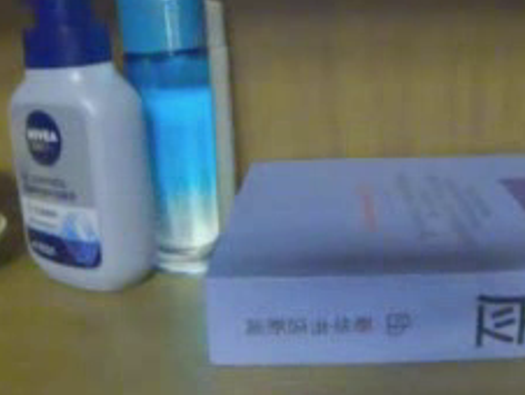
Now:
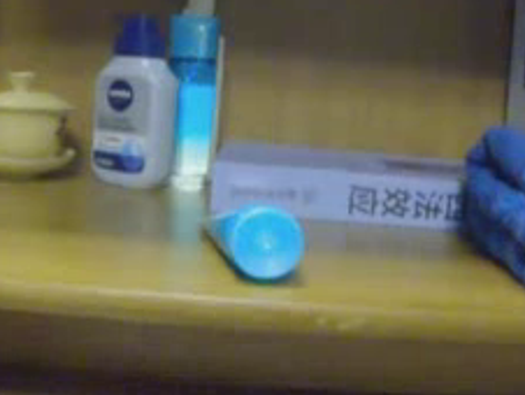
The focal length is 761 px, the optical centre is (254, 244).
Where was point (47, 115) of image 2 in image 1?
out of view
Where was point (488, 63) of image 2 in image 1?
out of view
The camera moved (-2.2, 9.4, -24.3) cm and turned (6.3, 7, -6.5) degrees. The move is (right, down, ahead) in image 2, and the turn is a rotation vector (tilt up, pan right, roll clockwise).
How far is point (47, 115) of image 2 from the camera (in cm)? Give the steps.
Match in image 1: out of view, so can't triangulate
Depth by eye ≈ 53.6 cm
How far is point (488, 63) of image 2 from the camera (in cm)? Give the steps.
Match in image 1: out of view, so can't triangulate
Depth by eye ≈ 62.7 cm
